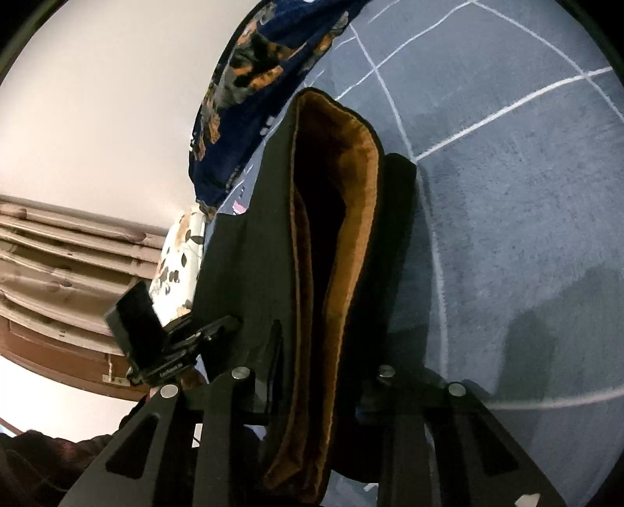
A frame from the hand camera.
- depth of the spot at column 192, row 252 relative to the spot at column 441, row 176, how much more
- ~73cm.
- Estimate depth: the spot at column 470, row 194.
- ~9cm.
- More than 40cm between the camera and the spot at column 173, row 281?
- Yes.
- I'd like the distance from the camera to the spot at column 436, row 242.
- ~10cm.
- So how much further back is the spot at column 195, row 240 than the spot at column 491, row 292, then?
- ~76cm.
